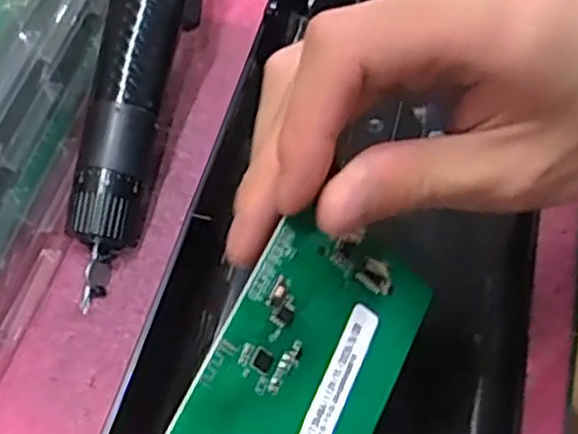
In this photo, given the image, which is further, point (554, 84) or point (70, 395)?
point (70, 395)

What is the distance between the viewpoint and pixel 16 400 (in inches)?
12.00

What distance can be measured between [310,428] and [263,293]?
1.60 inches

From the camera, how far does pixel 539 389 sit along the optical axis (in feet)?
1.004

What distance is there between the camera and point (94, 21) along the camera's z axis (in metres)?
0.365

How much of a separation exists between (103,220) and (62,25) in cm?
10.1

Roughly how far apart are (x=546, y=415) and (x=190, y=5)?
249 mm

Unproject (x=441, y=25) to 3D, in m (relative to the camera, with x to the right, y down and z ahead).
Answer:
(0.036, -0.045, 0.179)

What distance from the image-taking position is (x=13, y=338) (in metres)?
0.318

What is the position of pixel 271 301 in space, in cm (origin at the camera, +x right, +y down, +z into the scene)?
(-0.5, 2.2, 19.4)

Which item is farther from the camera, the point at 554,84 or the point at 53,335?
the point at 53,335

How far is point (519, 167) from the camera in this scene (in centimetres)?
20.1

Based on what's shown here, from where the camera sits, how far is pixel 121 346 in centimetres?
31.7

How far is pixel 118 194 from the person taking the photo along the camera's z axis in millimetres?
330

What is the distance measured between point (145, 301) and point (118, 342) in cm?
2.2

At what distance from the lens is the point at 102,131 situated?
0.332 metres

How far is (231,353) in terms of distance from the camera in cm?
18.6

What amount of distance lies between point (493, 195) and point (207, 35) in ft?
0.872

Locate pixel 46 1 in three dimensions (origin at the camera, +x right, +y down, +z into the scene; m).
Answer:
(-0.117, -0.104, 0.350)

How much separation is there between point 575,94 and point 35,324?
0.242 metres
